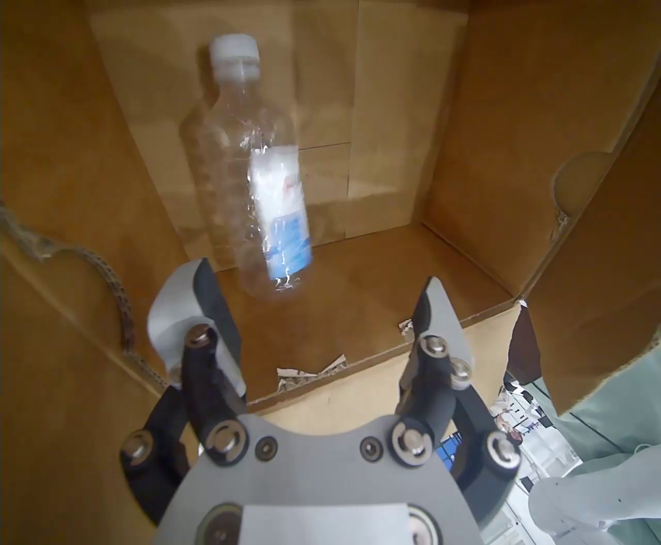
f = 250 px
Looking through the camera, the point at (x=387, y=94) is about 216 mm away.
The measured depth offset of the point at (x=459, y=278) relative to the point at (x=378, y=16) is 63 mm.
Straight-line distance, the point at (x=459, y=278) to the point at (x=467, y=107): 152 mm.
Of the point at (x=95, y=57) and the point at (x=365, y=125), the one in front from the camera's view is the point at (x=95, y=57).
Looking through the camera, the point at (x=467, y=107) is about 203 mm away.
